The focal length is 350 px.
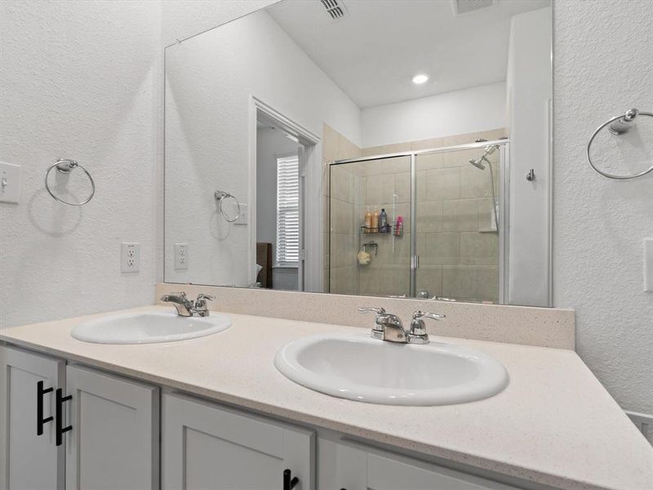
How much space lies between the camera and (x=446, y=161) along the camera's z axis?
109cm

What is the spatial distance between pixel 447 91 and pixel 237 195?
2.94 feet

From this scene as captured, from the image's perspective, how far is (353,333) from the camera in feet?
3.44

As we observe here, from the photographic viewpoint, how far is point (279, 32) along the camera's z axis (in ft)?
4.46

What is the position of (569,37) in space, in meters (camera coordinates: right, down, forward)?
(0.66, -0.56, 0.93)

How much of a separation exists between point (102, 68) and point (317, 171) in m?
0.94

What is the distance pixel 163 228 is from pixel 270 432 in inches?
49.7

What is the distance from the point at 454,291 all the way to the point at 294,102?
91 centimetres

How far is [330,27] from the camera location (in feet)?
4.13

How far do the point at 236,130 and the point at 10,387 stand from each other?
3.86 feet

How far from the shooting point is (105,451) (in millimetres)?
864

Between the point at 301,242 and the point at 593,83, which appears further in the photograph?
the point at 301,242

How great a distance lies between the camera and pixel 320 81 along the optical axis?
50.3 inches

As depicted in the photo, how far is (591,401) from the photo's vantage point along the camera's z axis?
2.03ft

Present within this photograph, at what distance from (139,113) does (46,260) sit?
725 mm

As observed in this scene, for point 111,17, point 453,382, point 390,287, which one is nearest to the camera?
point 453,382

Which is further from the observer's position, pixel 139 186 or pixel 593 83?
pixel 139 186

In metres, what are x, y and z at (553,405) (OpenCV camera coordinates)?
(0.40, 0.28, 0.61)

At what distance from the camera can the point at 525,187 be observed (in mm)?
1001

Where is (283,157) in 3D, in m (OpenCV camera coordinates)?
(-0.17, -0.35, 1.36)

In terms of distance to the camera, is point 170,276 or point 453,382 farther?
point 170,276

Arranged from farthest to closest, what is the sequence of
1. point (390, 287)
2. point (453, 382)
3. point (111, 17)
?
1. point (111, 17)
2. point (390, 287)
3. point (453, 382)

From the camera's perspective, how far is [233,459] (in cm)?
68
